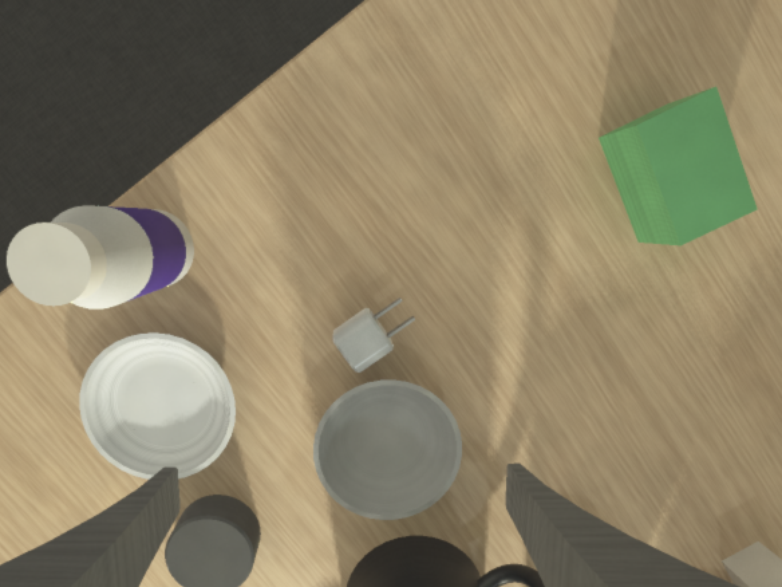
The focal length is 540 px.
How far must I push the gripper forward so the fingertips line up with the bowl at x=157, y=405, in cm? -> 18.7 cm
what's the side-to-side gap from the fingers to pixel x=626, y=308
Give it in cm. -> right 16.2 cm
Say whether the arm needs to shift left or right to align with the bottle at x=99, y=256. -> left
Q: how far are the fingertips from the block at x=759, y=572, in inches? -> 13.3 in
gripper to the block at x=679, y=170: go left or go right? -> right
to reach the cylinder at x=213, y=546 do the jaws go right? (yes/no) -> no
